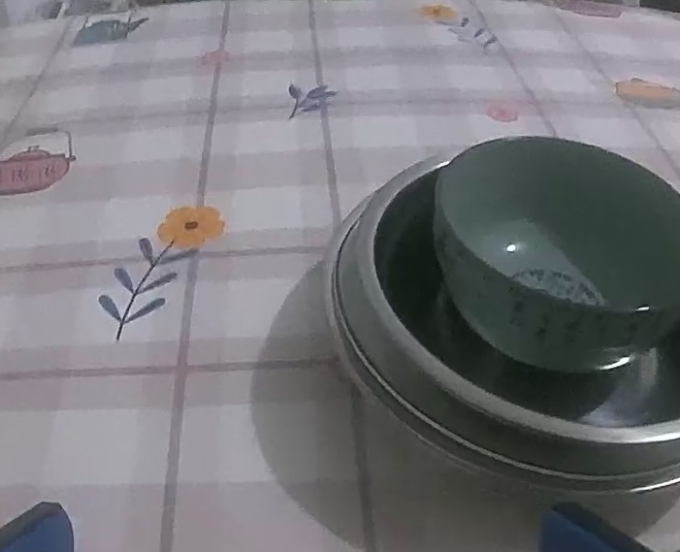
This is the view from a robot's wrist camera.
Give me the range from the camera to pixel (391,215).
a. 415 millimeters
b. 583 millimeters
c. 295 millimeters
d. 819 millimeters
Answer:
c
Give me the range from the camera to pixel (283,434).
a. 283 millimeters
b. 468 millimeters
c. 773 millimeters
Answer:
a
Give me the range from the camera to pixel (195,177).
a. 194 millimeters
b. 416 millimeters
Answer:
b
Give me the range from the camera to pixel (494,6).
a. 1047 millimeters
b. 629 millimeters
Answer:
b
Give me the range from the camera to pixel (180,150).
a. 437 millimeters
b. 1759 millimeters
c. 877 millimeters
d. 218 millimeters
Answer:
a
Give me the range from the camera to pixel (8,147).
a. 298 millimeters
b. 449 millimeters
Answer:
b
